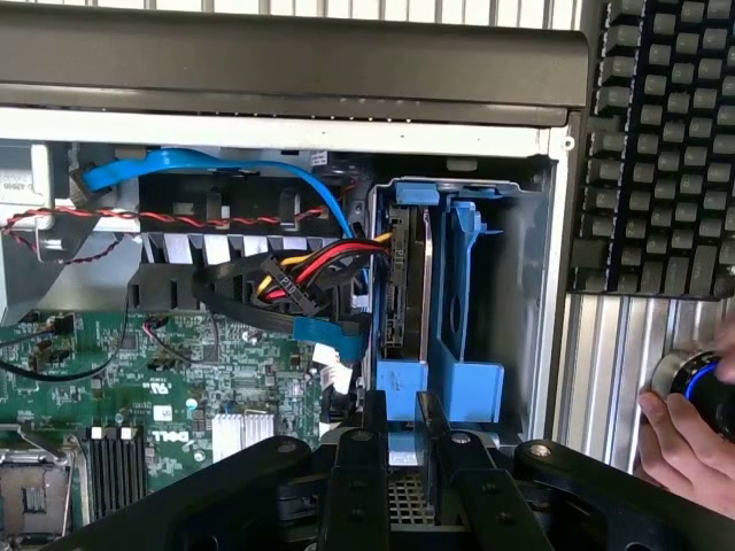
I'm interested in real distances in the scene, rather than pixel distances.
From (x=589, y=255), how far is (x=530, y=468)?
0.872ft

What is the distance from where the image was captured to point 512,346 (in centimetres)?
21.6

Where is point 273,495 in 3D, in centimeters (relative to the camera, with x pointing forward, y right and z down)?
(9.2, -1.9, 4.4)

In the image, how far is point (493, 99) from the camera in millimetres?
161

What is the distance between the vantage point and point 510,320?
222mm

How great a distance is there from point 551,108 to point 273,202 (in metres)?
0.135

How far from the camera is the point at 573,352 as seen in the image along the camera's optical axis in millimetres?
364

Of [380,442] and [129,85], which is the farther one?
[129,85]

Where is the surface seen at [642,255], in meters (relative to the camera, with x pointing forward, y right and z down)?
(0.318, 0.195, -0.018)

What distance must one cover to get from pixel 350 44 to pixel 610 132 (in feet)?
0.737

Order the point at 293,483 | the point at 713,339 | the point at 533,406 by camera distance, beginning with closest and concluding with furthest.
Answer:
the point at 293,483, the point at 533,406, the point at 713,339

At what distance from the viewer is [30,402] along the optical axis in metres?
0.329

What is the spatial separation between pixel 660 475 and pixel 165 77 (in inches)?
16.69

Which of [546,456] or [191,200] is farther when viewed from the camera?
[191,200]

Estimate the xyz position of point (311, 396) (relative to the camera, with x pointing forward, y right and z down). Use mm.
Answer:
(336, -41, 86)

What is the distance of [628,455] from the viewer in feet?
1.238

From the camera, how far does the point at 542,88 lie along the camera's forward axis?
0.531 ft

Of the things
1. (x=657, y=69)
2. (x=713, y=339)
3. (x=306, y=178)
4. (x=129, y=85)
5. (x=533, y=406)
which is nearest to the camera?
(x=129, y=85)

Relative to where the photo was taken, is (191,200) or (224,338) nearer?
(191,200)

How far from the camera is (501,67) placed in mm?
160

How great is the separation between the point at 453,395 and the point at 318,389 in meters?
0.162

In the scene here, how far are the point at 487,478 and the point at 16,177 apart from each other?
25.9cm

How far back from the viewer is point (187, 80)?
0.157 m
